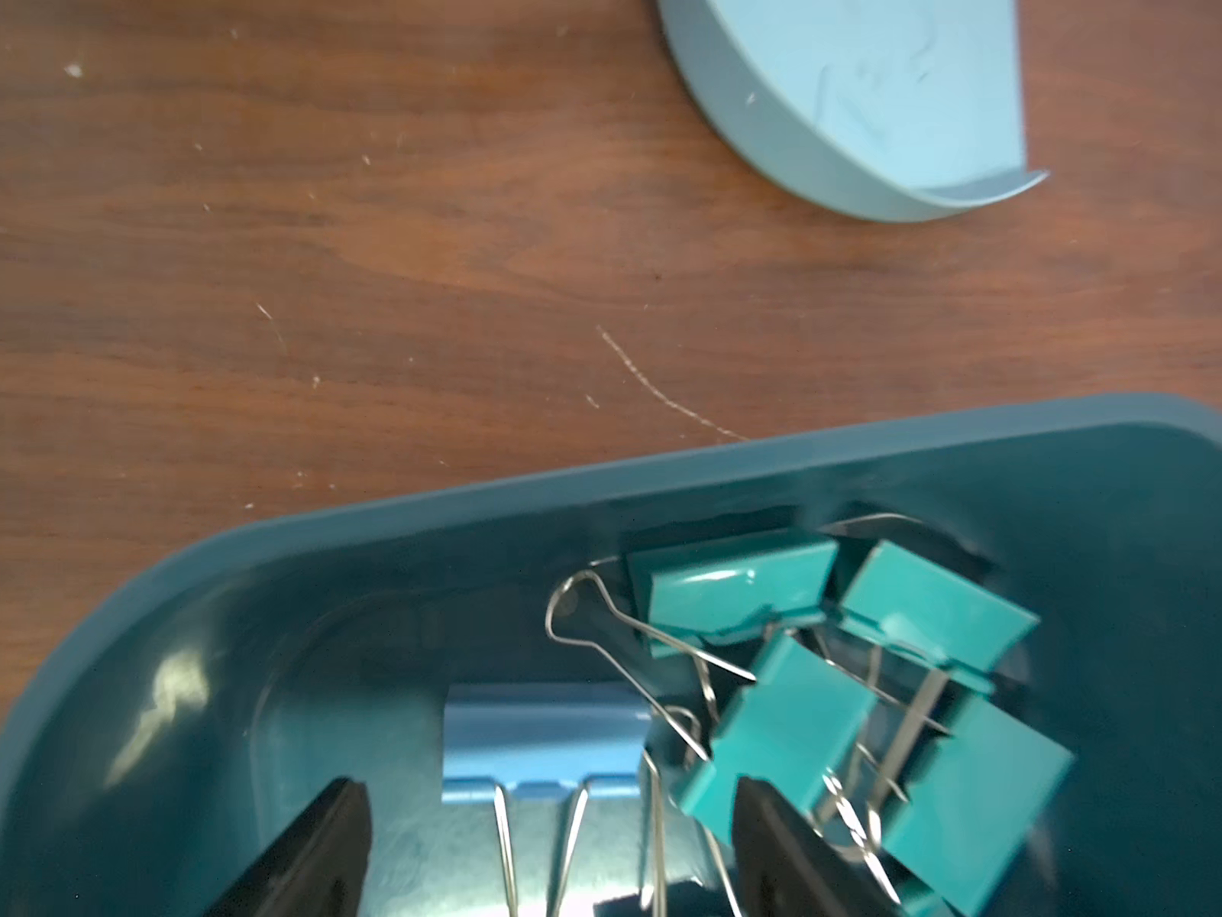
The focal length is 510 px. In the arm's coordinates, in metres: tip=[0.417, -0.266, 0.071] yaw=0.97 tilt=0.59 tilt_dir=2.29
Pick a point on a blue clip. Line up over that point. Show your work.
Blue clip: pixel (540, 746)
Where the gripper would land: (521, 717)
Offset right in the image ≈ 0.005 m
Offset up in the image ≈ -0.006 m
Image right, in the arm's axes = (cos(yaw), sin(yaw)) = (cos(0.97), sin(0.97)) = (0.565, 0.825)
Image up, in the arm's axes = (-sin(yaw), cos(yaw)) = (-0.825, 0.565)
Move = offset right · image right + offset up · image up = 0.005 · (0.565, 0.825) + (-0.006) · (-0.825, 0.565) = (0.008, 0.001) m
Goal = tip + move = (0.417, -0.266) + (0.008, 0.001) = (0.425, -0.265) m
Distance to move = √(0.008² + 0.001²) = 0.008 m
Lined up already (within 0.02 m)? 0.008 < 0.02, so yes
